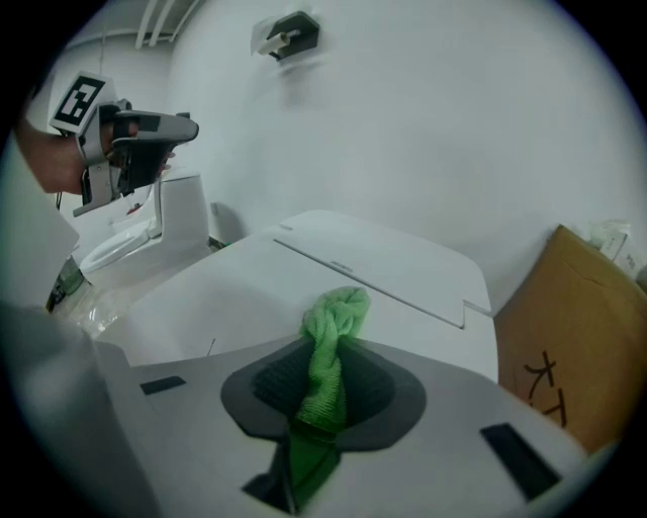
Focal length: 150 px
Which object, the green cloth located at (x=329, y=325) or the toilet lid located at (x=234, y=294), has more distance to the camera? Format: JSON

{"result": "toilet lid"}

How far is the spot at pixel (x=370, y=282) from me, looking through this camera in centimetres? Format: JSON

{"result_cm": 19.6}

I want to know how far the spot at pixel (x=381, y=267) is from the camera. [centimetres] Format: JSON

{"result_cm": 22.2}

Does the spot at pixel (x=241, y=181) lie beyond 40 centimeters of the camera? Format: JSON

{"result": true}

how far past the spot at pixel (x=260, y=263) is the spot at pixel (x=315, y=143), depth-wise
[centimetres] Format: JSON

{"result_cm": 21.1}

